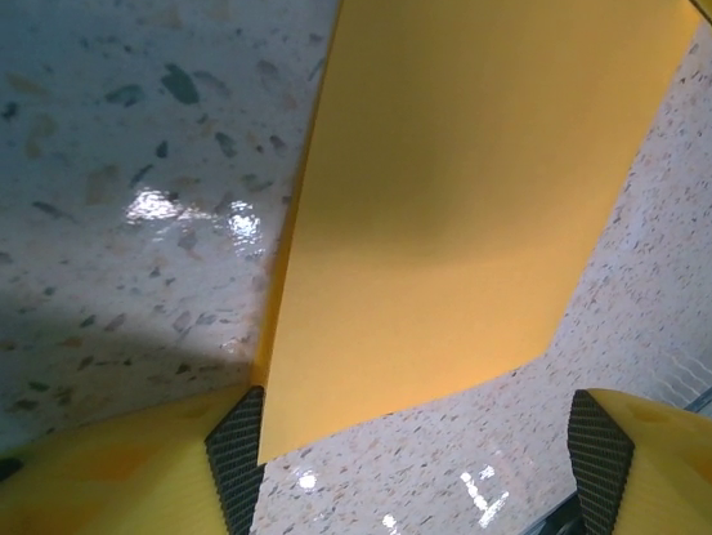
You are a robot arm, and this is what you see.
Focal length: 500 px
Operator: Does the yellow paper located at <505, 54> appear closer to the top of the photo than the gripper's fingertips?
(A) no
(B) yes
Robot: B
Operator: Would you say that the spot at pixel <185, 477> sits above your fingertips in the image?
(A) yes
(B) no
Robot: B
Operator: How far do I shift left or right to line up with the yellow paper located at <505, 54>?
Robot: right: 1.4 cm
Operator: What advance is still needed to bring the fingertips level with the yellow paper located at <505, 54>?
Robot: 2.3 cm
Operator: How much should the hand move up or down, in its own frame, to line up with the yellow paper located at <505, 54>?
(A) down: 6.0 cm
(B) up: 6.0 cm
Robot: B
